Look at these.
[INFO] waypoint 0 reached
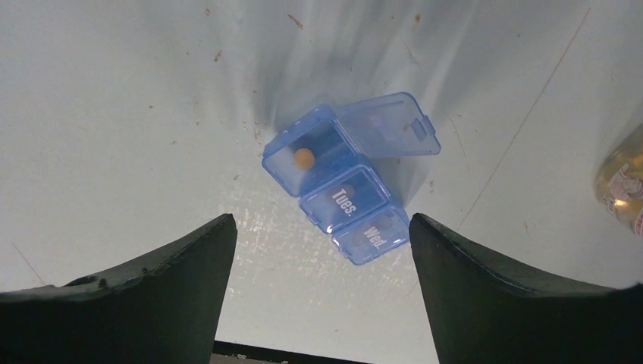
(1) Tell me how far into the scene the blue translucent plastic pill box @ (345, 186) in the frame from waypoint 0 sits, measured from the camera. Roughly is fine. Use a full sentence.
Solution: The distance from the camera to the blue translucent plastic pill box @ (345, 186) in the frame from waypoint 0 comes out to 15 centimeters.
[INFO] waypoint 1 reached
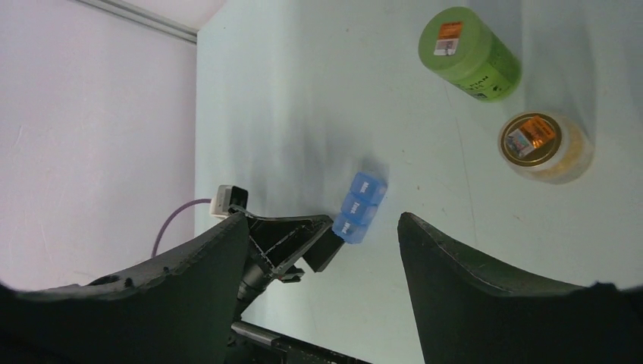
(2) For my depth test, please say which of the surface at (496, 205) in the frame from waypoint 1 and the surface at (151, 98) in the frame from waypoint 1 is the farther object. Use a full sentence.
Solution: Of the pair the surface at (496, 205) in the frame from waypoint 1 and the surface at (151, 98) in the frame from waypoint 1, the one farther out is the surface at (151, 98) in the frame from waypoint 1.
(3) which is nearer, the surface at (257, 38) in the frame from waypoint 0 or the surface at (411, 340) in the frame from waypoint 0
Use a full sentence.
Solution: The nearer to the camera, of the surface at (257, 38) in the frame from waypoint 0 and the surface at (411, 340) in the frame from waypoint 0, is the surface at (257, 38) in the frame from waypoint 0.
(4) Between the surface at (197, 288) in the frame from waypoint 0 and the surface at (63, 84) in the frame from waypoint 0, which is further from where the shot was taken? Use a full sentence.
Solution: When the surface at (63, 84) in the frame from waypoint 0 and the surface at (197, 288) in the frame from waypoint 0 are compared by camera distance, the farther is the surface at (63, 84) in the frame from waypoint 0.
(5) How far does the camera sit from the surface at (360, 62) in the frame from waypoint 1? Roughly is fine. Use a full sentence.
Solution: Looking through the camera, the surface at (360, 62) in the frame from waypoint 1 is about 45 centimeters away.
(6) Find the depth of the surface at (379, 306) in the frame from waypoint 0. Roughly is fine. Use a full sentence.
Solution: The image puts the surface at (379, 306) in the frame from waypoint 0 at a depth of 24 centimeters.
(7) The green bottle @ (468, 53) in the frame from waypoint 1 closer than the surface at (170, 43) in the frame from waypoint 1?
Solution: Yes.
